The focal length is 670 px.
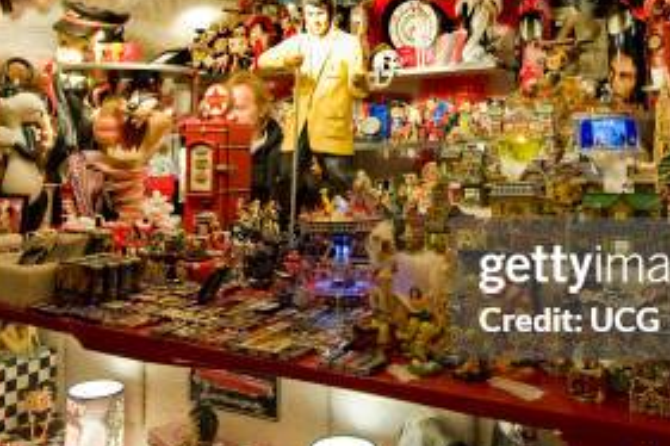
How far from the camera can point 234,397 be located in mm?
2012

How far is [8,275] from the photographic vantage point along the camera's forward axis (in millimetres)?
2212

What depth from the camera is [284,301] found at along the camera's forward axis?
215 cm

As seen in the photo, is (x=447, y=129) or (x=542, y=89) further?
(x=447, y=129)

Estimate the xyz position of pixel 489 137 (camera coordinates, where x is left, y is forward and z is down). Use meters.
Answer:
(-0.52, 2.25, -0.30)

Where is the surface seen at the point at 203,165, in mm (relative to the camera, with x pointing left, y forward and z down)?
(666, 3380, -300)

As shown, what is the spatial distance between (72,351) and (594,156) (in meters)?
1.89

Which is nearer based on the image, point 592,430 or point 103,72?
point 592,430

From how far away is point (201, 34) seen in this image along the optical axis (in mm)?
4364

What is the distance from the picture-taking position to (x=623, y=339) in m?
1.39

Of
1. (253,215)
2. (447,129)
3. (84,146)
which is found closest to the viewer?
(253,215)

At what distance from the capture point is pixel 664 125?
6.95 ft

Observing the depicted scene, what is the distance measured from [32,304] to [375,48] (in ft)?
7.36

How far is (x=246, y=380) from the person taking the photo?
1996 millimetres

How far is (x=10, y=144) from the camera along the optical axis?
324 cm

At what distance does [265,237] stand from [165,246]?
40 cm

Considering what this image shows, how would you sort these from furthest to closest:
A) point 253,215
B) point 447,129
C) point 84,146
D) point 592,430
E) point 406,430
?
1. point 84,146
2. point 447,129
3. point 253,215
4. point 406,430
5. point 592,430

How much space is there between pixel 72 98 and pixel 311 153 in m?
1.86

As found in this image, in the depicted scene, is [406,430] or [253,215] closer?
[406,430]

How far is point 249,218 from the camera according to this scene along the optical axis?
2.61 metres

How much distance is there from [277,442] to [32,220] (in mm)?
2042

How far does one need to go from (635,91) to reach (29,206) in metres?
2.85

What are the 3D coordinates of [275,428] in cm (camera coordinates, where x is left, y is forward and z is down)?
(17, 197, 56)
